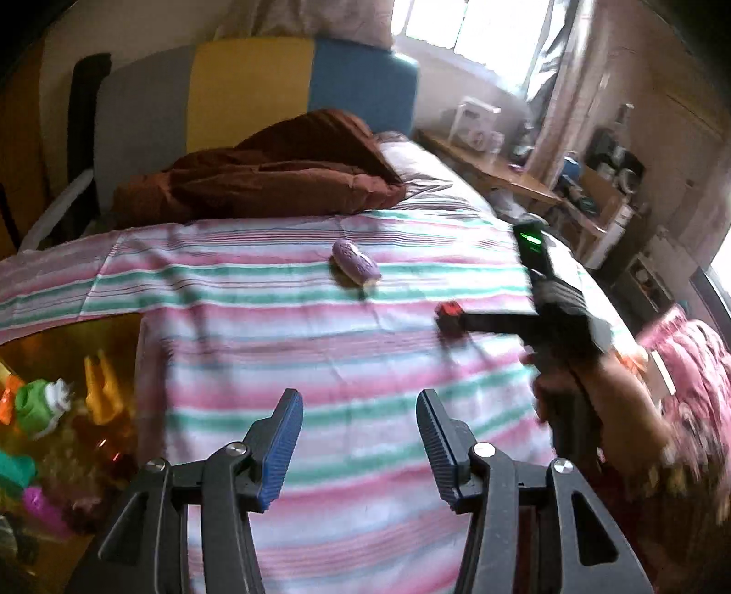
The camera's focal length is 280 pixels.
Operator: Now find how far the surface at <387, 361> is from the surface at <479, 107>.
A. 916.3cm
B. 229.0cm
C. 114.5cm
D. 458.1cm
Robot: C
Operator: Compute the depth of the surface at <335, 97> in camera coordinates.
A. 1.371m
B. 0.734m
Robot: B
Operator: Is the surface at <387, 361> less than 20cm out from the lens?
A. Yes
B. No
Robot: B
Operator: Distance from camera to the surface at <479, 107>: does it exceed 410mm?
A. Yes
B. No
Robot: A
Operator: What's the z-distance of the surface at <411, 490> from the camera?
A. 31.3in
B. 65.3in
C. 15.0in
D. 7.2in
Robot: D
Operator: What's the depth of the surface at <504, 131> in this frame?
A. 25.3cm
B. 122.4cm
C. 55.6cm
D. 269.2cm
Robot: B
